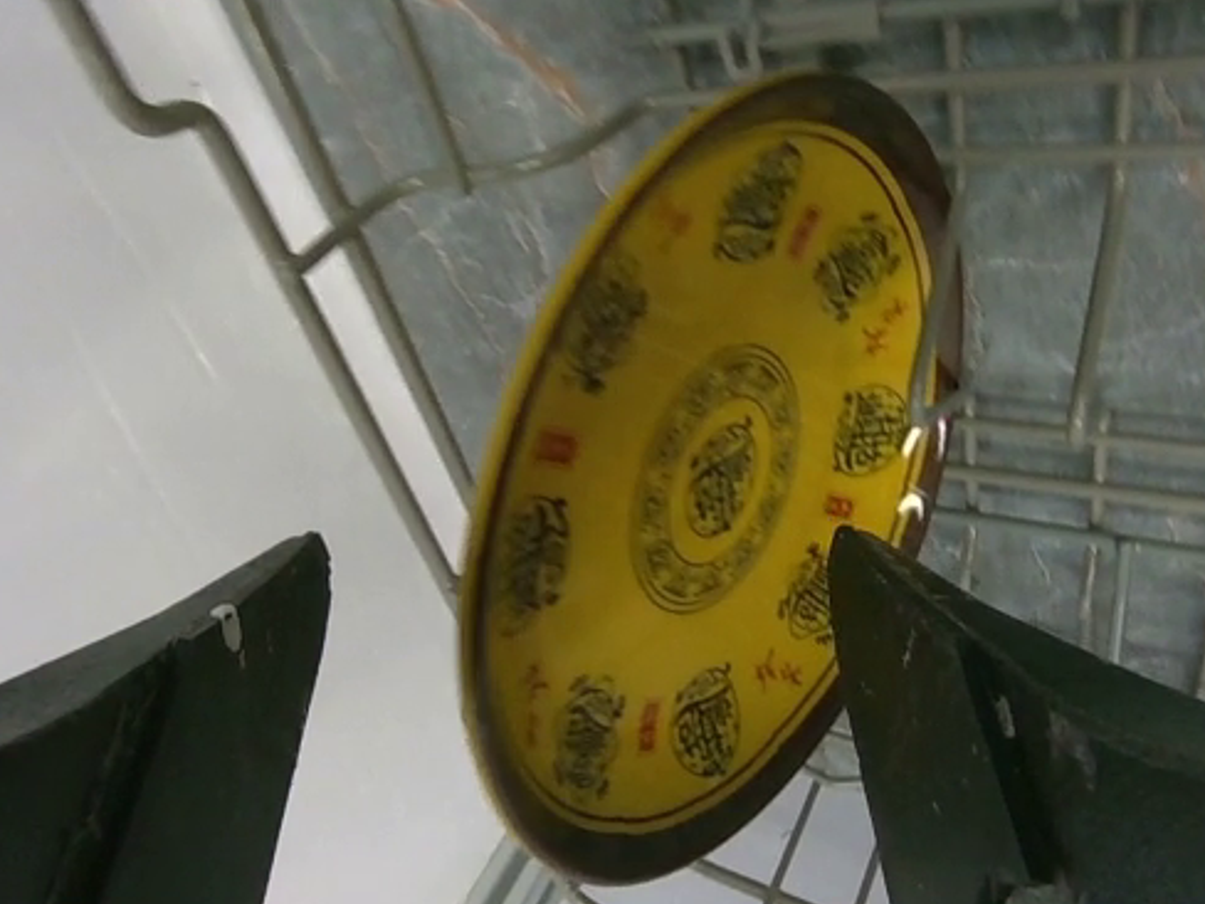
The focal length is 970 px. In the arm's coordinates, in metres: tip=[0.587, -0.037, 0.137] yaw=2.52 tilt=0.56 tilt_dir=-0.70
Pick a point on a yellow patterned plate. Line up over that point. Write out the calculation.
Yellow patterned plate: pixel (704, 408)
Going straight down, the gripper lands at: (694, 392)
Gap right in the picture ~ 0.000 m
Gap up in the picture ~ -0.010 m
Picture right, in the arm's axes = (cos(yaw), sin(yaw)) = (cos(2.52), sin(2.52)) = (-0.813, 0.582)
Picture up, in the arm's axes = (-sin(yaw), cos(yaw)) = (-0.582, -0.813)
Move = gap right * picture right + gap up * picture up = 0.000 * (-0.813, 0.582) + (-0.010) * (-0.582, -0.813) = (0.006, 0.008) m
Goal = tip + move = (0.587, -0.037) + (0.006, 0.008) = (0.593, -0.029) m
Distance to move = sqrt(0.006**2 + 0.008**2) = 0.010 m
Lined up to begin with (within 0.02 m)? 0.010 < 0.02, so yes
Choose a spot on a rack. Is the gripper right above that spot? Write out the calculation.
Rack: pixel (1149, 519)
Going straight down, the gripper lands at: (694, 392)
Gap right in the picture ~ 0.089 m
Gap up in the picture ~ -0.066 m
Picture right, in the arm's axes = (cos(yaw), sin(yaw)) = (cos(2.52), sin(2.52)) = (-0.813, 0.582)
Picture up, in the arm's axes = (-sin(yaw), cos(yaw)) = (-0.582, -0.813)
Move = gap right * picture right + gap up * picture up = 0.089 * (-0.813, 0.582) + (-0.066) * (-0.582, -0.813) = (-0.034, 0.105) m
Goal = tip + move = (0.587, -0.037) + (-0.034, 0.105) = (0.553, 0.068) m
Distance to move = sqrt((-0.034)**2 + 0.105**2) = 0.110 m
Lined up (within 0.02 m)? 0.110 >= 0.02, so no
